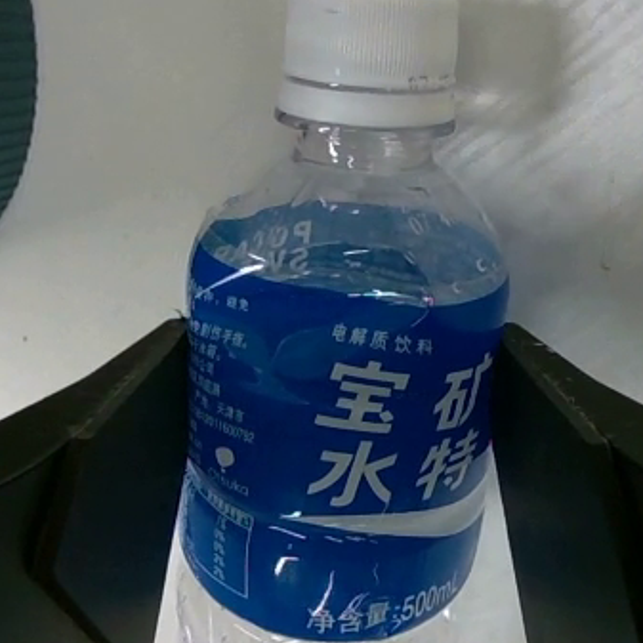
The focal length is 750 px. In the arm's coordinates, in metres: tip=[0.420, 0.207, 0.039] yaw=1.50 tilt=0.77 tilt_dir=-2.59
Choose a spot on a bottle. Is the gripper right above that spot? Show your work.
Bottle: at (350, 285)
Going straight down, the gripper lands at: (341, 339)
Gap right in the image ≈ 0.016 m
Gap up in the image ≈ 0.020 m
Image right, in the arm's axes = (cos(yaw), sin(yaw)) = (cos(1.50), sin(1.50)) = (0.071, 0.997)
Image up, in the arm's axes = (-sin(yaw), cos(yaw)) = (-0.997, 0.071)
Move = gap right × image right + gap up × image up = 0.016 × (0.071, 0.997) + 0.020 × (-0.997, 0.071) = (-0.019, 0.017) m
Target = tip + move = (0.420, 0.207) + (-0.019, 0.017) = (0.401, 0.224) m
Length of the move = √((-0.019)² + 0.017²) = 0.025 m
Lined up (within 0.02 m)? 0.025 ≥ 0.02, so no
